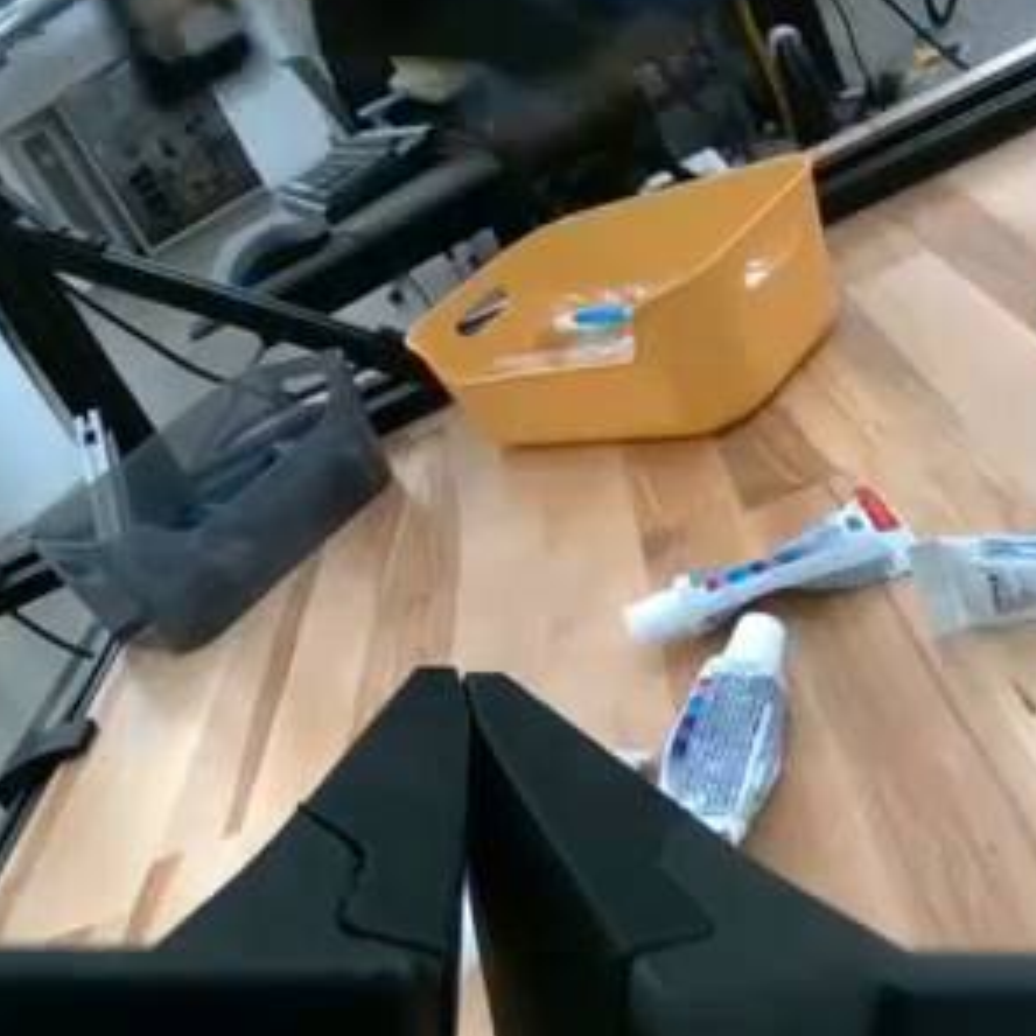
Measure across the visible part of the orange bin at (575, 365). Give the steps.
Real size ~ 20.5 cm
Endpoints: (442, 378), (826, 272)
Apparent size = sqrt((826 - 442)**2 + (378 - 272)**2) = 398 px
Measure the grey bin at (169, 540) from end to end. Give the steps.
Real size ~ 19.9 cm
Endpoints: (90, 604), (362, 407)
Apparent size = sqrt((362 - 90)**2 + (604 - 407)**2) = 336 px
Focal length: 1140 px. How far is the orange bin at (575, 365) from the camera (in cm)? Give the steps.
Depth = focal length * real size / apparent size = 1140 * 20.5 / 398 = 58.7 cm
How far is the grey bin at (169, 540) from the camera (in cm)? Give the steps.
Depth = focal length * real size / apparent size = 1140 * 19.9 / 336 = 67.5 cm
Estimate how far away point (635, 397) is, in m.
0.536
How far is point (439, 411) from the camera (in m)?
0.779
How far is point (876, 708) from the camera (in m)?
0.332
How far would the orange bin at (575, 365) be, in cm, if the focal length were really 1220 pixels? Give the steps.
Depth = focal length * real size / apparent size = 1220 * 20.5 / 398 = 62.8 cm
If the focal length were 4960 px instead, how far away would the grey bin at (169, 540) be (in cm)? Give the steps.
Depth = focal length * real size / apparent size = 4960 * 19.9 / 336 = 293.8 cm
